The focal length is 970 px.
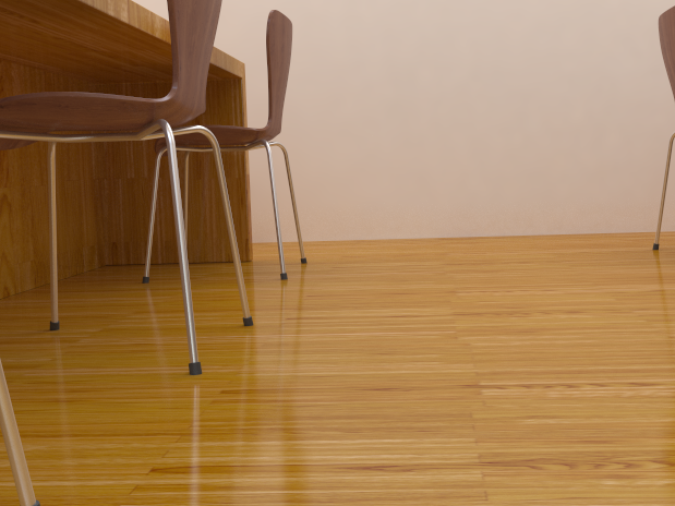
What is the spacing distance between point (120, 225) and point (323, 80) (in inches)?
42.1

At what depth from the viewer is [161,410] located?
116 cm

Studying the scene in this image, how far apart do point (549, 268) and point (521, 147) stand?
121cm

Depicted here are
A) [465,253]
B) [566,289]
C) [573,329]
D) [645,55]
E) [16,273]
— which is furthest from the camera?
[645,55]

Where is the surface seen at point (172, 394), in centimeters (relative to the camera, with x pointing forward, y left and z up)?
(124, 21, -18)

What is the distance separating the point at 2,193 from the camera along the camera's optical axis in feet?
7.55

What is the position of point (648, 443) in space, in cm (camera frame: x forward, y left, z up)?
(95, -31, -19)

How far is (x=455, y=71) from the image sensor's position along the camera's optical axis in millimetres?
3617

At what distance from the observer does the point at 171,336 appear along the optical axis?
1676mm

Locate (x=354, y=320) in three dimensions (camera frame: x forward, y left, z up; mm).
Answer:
(1779, -32, -123)

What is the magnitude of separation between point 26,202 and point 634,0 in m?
2.31

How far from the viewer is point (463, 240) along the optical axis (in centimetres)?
351

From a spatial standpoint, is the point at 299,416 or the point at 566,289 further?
the point at 566,289

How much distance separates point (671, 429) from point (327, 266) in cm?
181

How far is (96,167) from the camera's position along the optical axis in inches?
116

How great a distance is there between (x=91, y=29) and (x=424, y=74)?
1.95 meters

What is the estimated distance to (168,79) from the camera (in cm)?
289

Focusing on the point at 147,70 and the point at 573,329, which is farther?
the point at 147,70

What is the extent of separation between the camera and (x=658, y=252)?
2826mm

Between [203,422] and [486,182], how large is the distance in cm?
269

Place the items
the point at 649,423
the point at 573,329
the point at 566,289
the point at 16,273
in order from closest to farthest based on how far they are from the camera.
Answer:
the point at 649,423 < the point at 573,329 < the point at 566,289 < the point at 16,273

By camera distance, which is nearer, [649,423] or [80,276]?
[649,423]

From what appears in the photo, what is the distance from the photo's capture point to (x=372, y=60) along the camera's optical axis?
11.9 ft
